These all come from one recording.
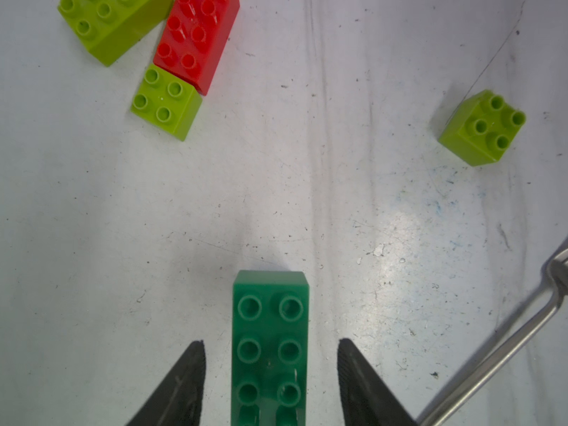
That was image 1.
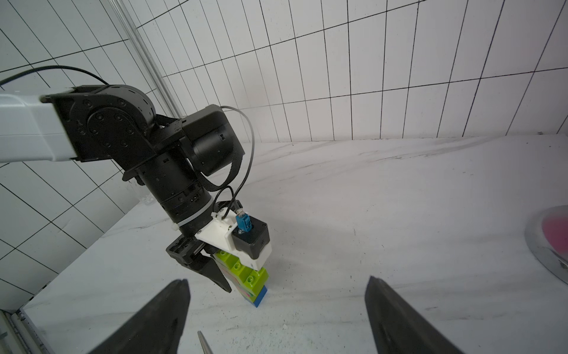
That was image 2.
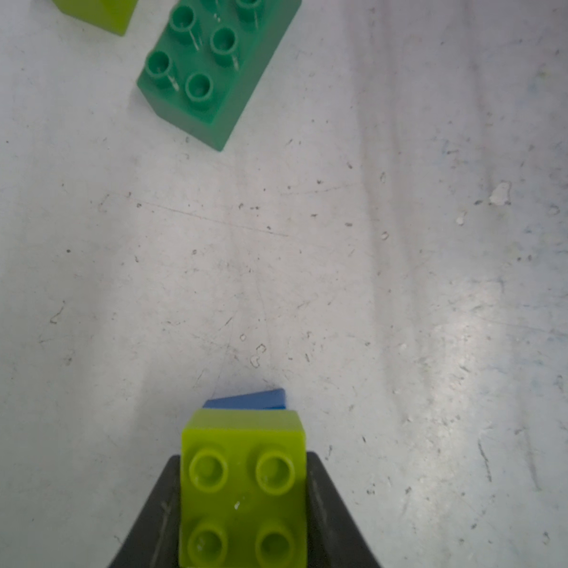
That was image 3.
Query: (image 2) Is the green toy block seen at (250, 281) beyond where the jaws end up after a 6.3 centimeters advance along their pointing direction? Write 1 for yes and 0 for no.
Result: 1
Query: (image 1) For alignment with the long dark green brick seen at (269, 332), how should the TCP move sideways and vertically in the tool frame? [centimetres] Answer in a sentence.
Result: Pointing the fingers straight at the long dark green brick seen at (269, 332) calls for a shift of 0.1 centimeters right and 0.9 centimeters up.
